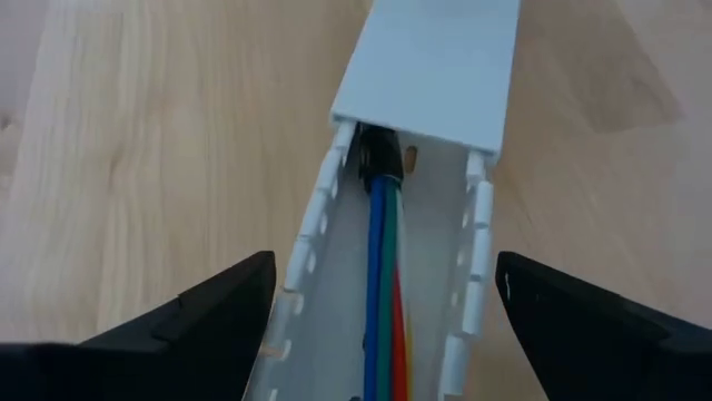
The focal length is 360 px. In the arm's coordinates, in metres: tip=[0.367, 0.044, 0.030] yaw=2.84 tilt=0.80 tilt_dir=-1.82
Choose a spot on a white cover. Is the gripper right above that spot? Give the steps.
White cover: at (437, 67)
Going straight down, the gripper lands at: (391, 276)
Offset right in the picture ≈ 0.018 m
Offset up in the picture ≈ 0.064 m
Picture right, in the arm's axes = (cos(yaw), sin(yaw)) = (cos(2.84), sin(2.84)) = (-0.955, 0.297)
Picture up, in the arm's axes = (-sin(yaw), cos(yaw)) = (-0.297, -0.955)
Move = offset right * picture right + offset up * picture up = 0.018 * (-0.955, 0.297) + 0.064 * (-0.297, -0.955) = (-0.036, -0.056) m
Target = tip + move = (0.367, 0.044) + (-0.036, -0.056) = (0.331, -0.012) m
Distance to move = sqrt((-0.036)^2 + (-0.056)^2) = 0.067 m
Lined up (within 0.02 m)? 0.067 >= 0.02, so no
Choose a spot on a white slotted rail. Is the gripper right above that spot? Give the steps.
White slotted rail: at (317, 223)
Going straight down, the gripper lands at: (391, 276)
Offset right in the picture ≈ -0.022 m
Offset up in the picture ≈ 0.009 m
Picture right, in the arm's axes = (cos(yaw), sin(yaw)) = (cos(2.84), sin(2.84)) = (-0.955, 0.297)
Picture up, in the arm's axes = (-sin(yaw), cos(yaw)) = (-0.297, -0.955)
Move = offset right * picture right + offset up * picture up = -0.022 * (-0.955, 0.297) + 0.009 * (-0.297, -0.955) = (0.018, -0.015) m
Target = tip + move = (0.367, 0.044) + (0.018, -0.015) = (0.385, 0.029) m
Distance to move = sqrt(0.018^2 + (-0.015)^2) = 0.023 m
Lined up (within 0.02 m)? 0.023 >= 0.02, so no
